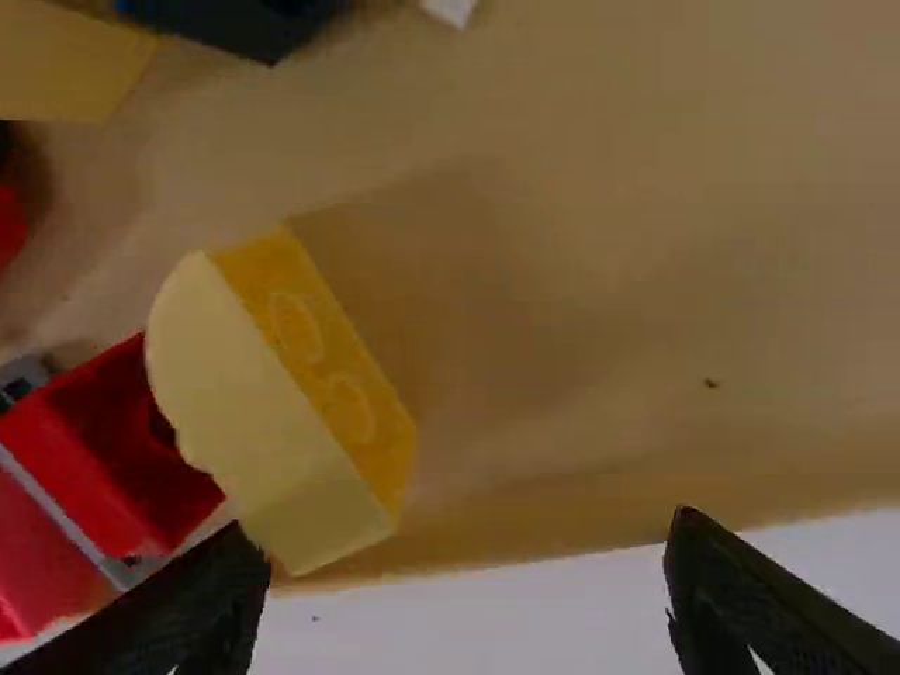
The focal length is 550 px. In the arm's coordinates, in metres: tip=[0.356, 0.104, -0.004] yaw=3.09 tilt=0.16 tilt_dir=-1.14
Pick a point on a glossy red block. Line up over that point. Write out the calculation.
Glossy red block: pixel (135, 450)
Where the gripper would land: (471, 481)
Gap right in the image: about -0.051 m
Gap up in the image: about 0.019 m
Image right, in the arm's axes = (cos(yaw), sin(yaw)) = (cos(3.09), sin(3.09)) = (-0.999, 0.052)
Image up, in the arm's axes = (-sin(yaw), cos(yaw)) = (-0.052, -0.999)
Move = gap right * image right + gap up * image up = -0.051 * (-0.999, 0.052) + 0.019 * (-0.052, -0.999) = (0.050, -0.022) m
Target = tip + move = (0.356, 0.104) + (0.050, -0.022) = (0.406, 0.082) m
Distance to move = sqrt(0.050^2 + (-0.022)^2) = 0.055 m
Lined up already (within 0.02 m)? 0.055 >= 0.02, so no
